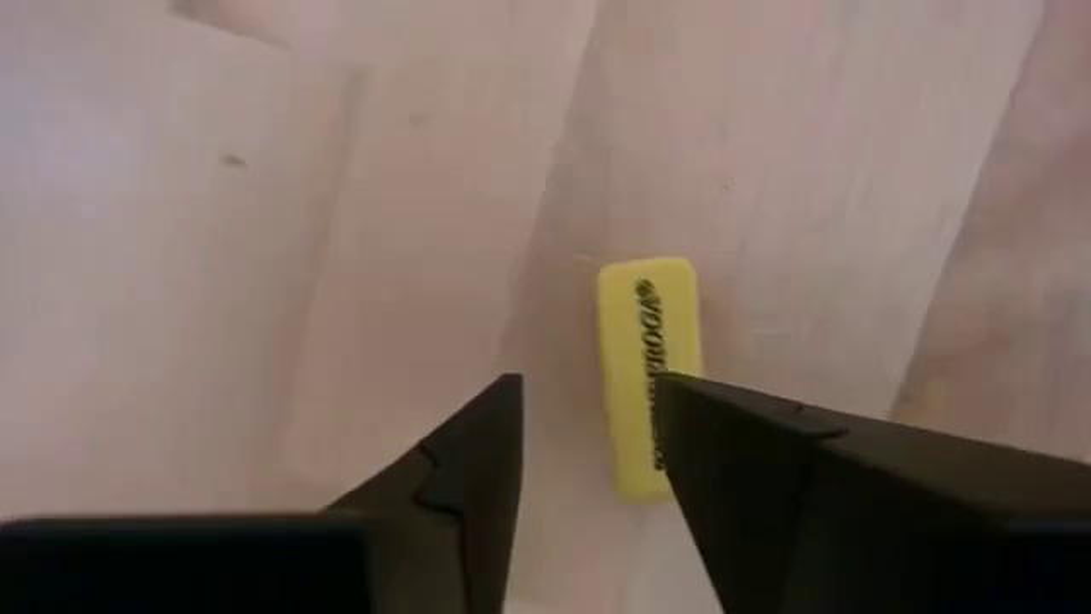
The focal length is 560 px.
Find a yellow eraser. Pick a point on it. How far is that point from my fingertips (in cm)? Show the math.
Where the fingertips would meet: pixel (596, 397), depth: about 10.9 cm
Yellow eraser: pixel (650, 326), depth: about 11.8 cm
Forward = object depth - fingertip depth = 11.8 - 10.9 = 0.9 cm
Right of the fingertips: about 1.2 cm
Down from the fingertips: about -1.4 cm
Straight-line distance = sqrt(forward^2 + right^2 + down^2) = sqrt(0.9^2 + 1.2^2 + (-1.4)^2) = 2.1 cm
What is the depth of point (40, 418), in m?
0.131
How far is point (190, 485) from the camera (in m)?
0.132
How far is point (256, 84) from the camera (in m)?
0.122
